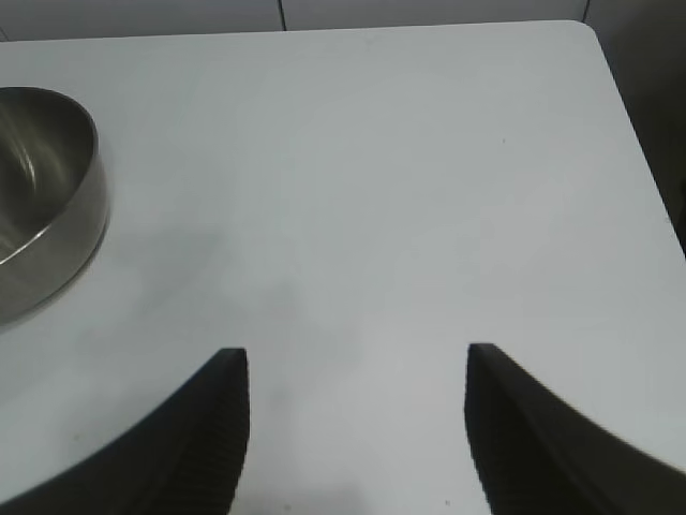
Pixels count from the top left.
The picture puts the surface at 492,157 at a depth of 0.47 metres.
Measured from the camera, the farther of the surface at 333,303 and the surface at 240,450 is the surface at 333,303.
Taking depth into account, the surface at 69,230 and the surface at 309,336 are 0.16 metres apart.
A string stretched from the surface at 492,157 to the surface at 333,303 would measure 0.20 metres.
